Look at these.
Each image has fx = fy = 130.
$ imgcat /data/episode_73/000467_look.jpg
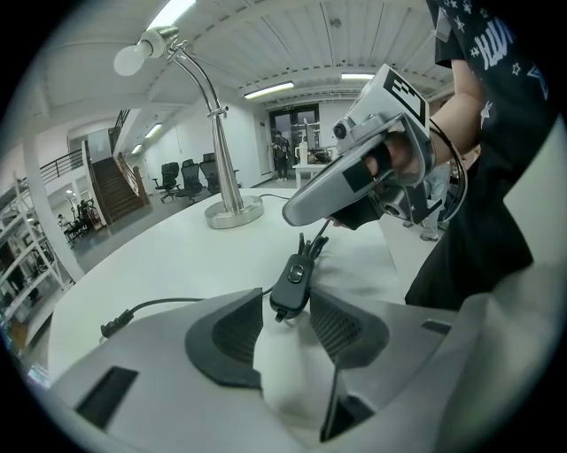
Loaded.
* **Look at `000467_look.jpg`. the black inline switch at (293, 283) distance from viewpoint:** 116 millimetres
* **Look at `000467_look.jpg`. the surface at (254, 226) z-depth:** 285 millimetres
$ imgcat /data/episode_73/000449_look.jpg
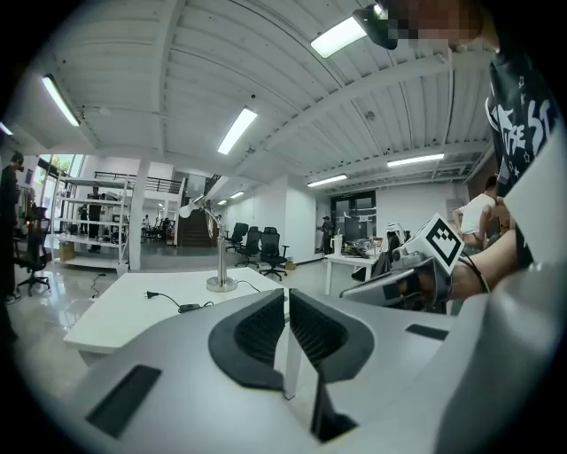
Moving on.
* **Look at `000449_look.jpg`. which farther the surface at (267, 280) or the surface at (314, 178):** The surface at (314, 178)
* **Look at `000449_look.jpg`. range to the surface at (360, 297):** 151 millimetres
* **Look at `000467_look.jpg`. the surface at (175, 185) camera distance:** 3120 millimetres
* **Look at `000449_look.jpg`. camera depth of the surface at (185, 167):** 2865 millimetres
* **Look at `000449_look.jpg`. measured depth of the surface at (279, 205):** 3988 millimetres
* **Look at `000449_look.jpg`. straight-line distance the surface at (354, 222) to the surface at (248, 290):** 2006 millimetres
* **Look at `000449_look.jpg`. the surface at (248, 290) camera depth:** 588 millimetres
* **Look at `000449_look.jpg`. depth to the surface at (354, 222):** 2058 millimetres
